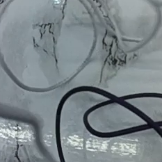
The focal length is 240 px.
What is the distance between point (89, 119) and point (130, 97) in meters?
0.023

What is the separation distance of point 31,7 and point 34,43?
26 mm

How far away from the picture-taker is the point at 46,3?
0.144 m

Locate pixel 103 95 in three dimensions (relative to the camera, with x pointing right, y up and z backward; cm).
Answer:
(1.1, -0.7, -11.9)

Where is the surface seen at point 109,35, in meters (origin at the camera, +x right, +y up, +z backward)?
(0.015, 0.024, -0.126)

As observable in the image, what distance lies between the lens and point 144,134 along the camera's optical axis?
108 millimetres

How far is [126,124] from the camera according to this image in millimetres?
112

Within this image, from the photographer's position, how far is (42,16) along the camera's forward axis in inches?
5.63

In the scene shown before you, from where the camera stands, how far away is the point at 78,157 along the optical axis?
11.5 centimetres

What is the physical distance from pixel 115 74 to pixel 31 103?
0.048 metres

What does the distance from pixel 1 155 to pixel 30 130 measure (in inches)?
0.94

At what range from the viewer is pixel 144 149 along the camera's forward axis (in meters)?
0.107

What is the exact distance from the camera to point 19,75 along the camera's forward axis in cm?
13.7

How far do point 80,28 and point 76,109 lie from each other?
4.6 cm

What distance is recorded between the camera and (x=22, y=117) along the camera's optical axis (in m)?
0.130

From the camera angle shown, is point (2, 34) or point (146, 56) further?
point (2, 34)

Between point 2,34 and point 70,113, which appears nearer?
point 70,113

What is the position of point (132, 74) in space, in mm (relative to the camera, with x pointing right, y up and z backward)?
(26, 3, -117)

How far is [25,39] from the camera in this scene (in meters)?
0.142

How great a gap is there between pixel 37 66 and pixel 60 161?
54 millimetres
